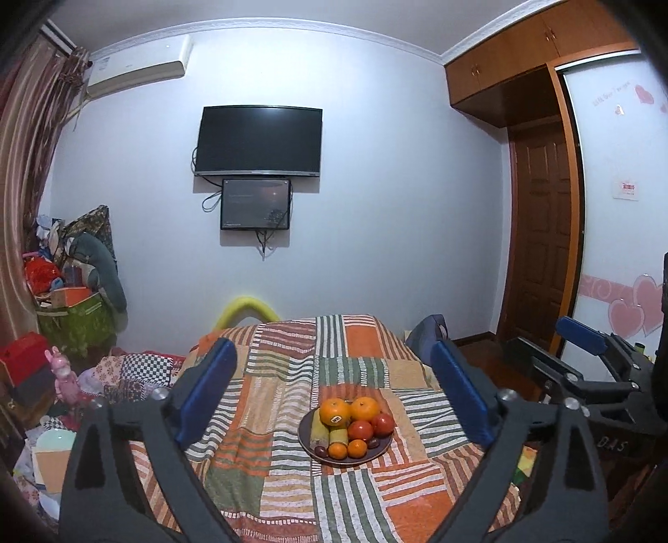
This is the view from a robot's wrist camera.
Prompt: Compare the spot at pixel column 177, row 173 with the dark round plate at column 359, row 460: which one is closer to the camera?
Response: the dark round plate at column 359, row 460

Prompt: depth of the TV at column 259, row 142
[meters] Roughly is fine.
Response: 1.28 m

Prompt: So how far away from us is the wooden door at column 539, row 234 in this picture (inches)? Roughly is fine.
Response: 63 in

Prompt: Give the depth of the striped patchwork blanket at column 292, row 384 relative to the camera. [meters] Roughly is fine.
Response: 0.61 m

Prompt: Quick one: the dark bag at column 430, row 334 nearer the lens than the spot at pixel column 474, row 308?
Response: yes

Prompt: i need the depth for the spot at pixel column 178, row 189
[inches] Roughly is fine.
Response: 50 in

